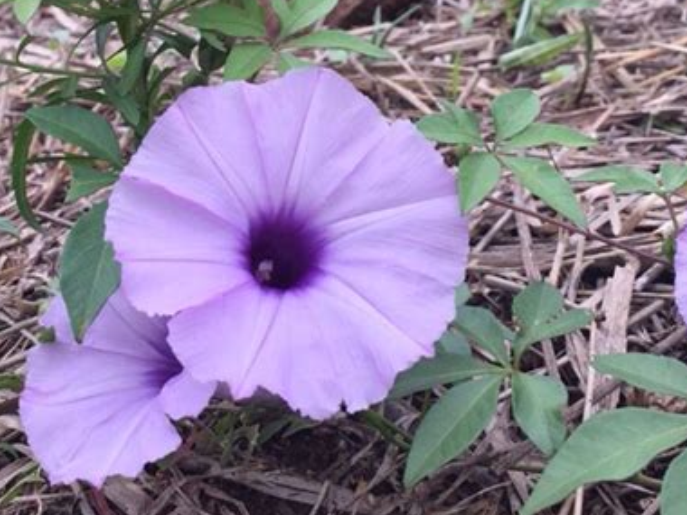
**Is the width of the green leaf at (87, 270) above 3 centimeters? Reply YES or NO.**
NO.

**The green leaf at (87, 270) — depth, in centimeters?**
46.1 centimeters.

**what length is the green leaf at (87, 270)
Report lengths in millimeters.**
35 millimeters.

